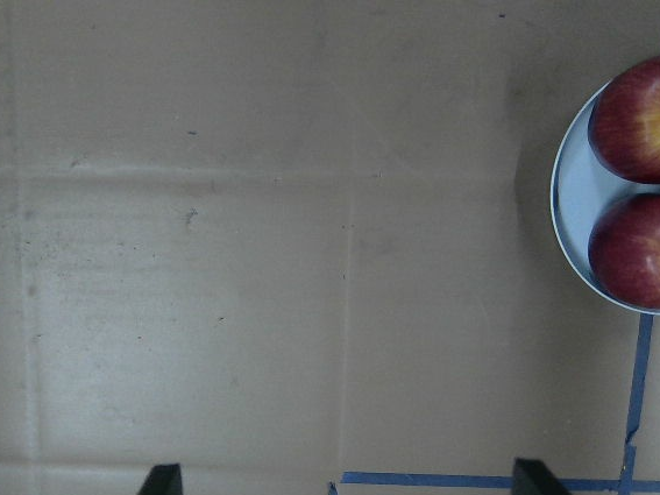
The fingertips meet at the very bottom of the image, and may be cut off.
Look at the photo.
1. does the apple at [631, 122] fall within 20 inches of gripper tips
Yes
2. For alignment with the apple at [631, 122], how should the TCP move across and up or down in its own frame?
Right by 7.4 inches; up by 5.4 inches
